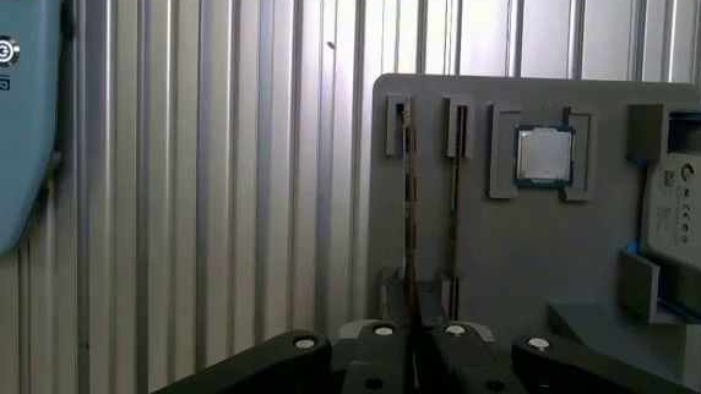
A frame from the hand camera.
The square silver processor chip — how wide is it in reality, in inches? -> ~1.3 in
